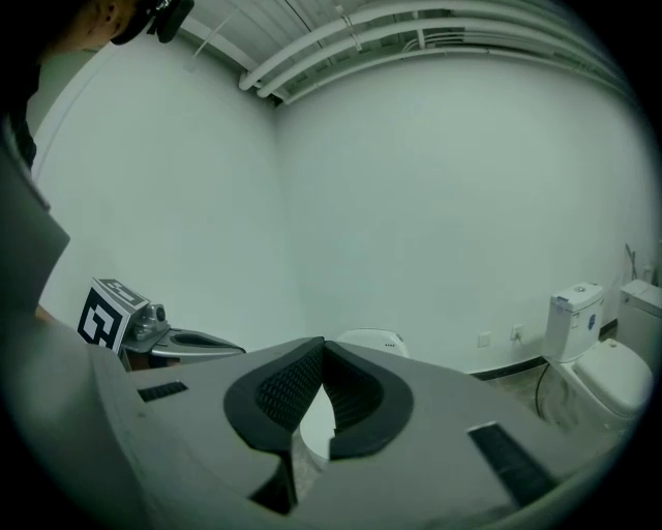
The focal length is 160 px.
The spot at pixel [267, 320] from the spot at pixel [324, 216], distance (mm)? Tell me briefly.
About 753 mm apart.
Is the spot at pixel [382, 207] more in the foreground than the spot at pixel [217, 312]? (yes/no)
No.
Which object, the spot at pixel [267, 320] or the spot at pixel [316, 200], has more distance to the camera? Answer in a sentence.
The spot at pixel [316, 200] is further away.
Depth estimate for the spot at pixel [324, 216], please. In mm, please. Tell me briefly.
Approximately 1019 mm.
